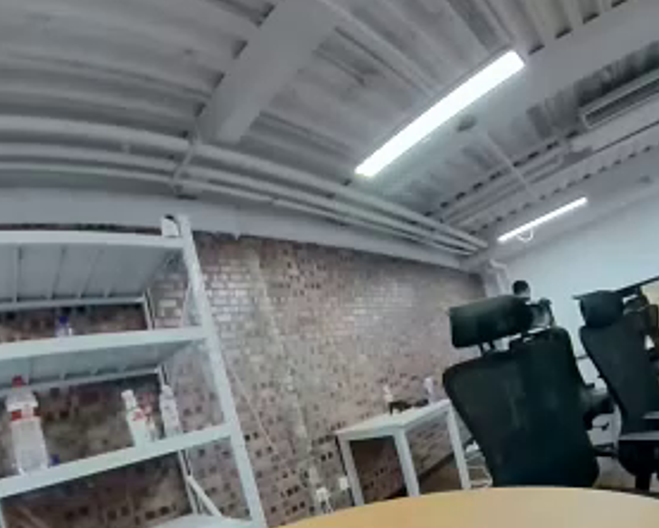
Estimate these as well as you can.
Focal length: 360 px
camera-to-point at 279,350 distance ... 238cm
range to the point at 519,134 ... 339cm
the point at 310,462 camera distance ... 211cm
the point at 177,315 z distance from camera ... 199cm
the point at 360,210 depth from viewpoint ... 317cm
